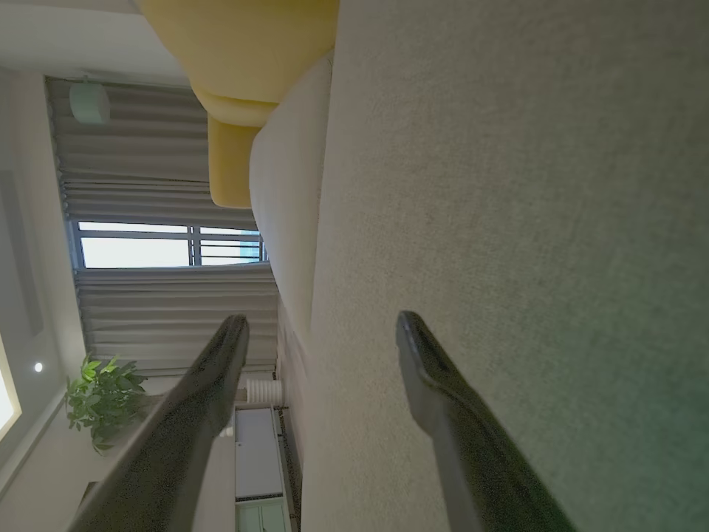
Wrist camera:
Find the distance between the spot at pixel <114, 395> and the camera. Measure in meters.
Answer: Its depth is about 2.934 meters.
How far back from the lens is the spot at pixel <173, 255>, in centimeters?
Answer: Maybe 370.5 centimeters.
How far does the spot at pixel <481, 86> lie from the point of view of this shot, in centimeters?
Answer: About 14.8 centimeters.
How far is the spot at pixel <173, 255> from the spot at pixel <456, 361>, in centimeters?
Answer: About 406.2 centimeters apart.
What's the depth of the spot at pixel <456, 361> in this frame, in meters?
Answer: 0.154 meters.
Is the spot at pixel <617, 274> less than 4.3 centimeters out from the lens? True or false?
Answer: False.
